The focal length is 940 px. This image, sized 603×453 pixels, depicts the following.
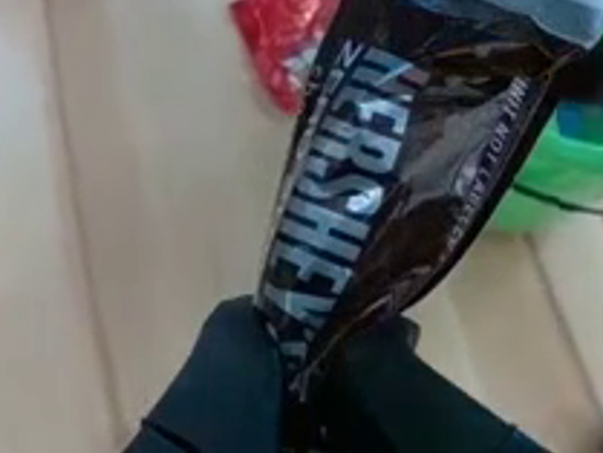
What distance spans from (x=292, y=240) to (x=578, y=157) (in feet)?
0.830

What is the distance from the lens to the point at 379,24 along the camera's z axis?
0.316ft

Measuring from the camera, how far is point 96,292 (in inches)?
16.65

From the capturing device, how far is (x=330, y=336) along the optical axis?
0.098 metres

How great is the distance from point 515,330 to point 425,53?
366 millimetres

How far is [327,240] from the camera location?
3.82 inches

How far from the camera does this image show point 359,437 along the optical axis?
0.281 feet

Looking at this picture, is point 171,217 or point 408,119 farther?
point 171,217

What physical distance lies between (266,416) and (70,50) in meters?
0.425

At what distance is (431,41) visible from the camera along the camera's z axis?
9.5 cm

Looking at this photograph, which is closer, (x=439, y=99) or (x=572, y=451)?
(x=439, y=99)

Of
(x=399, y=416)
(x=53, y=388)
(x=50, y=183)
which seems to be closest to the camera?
(x=399, y=416)

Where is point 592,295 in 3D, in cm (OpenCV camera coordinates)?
(13.7, 3.3, 45.8)

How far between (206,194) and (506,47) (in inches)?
14.31

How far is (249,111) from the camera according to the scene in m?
0.473

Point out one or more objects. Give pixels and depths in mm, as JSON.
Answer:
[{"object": "dark brown candy bar", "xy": [425, 154], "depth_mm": 97}]

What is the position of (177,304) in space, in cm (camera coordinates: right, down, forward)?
(-5.7, 3.5, 42.6)

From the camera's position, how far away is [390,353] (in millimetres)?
94
